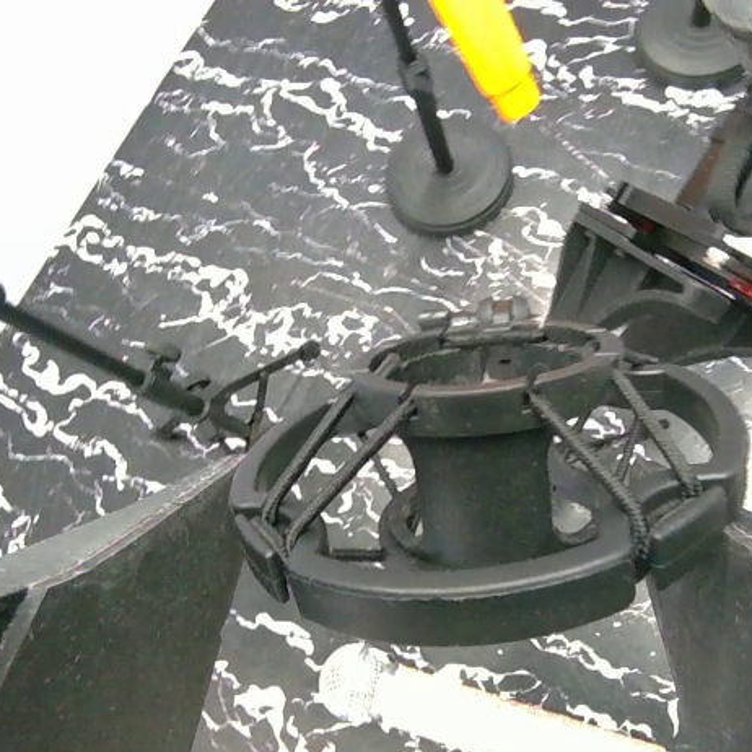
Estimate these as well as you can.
how far from the orange microphone are the gripper tips right now

approx. 27.8cm

